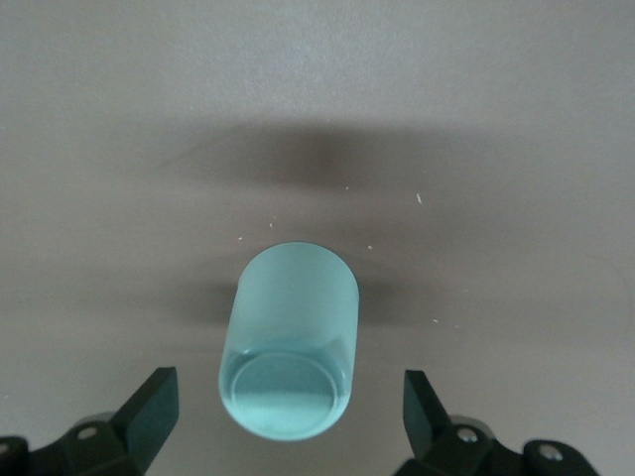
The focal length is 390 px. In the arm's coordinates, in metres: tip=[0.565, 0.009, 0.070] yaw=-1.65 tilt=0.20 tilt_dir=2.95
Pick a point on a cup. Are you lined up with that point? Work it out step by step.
Cup: pixel (290, 337)
Spot straight below the gripper: (294, 379)
Gap right in the image: about -0.001 m
Gap up in the image: about 0.023 m
Image right, in the arm's axes = (cos(yaw), sin(yaw)) = (cos(-1.65), sin(-1.65)) = (-0.079, -0.997)
Image up, in the arm's axes = (-sin(yaw), cos(yaw)) = (0.997, -0.079)
Move = gap right * image right + gap up * image up = -0.001 * (-0.079, -0.997) + 0.023 * (0.997, -0.079) = (0.023, -0.001) m
Goal = tip + move = (0.565, 0.009) + (0.023, -0.001) = (0.588, 0.008) m
Length of the move = sqrt(0.023^2 + (-0.001)^2) = 0.023 m
Lined up (within 0.02 m)? 0.023 >= 0.02, so no
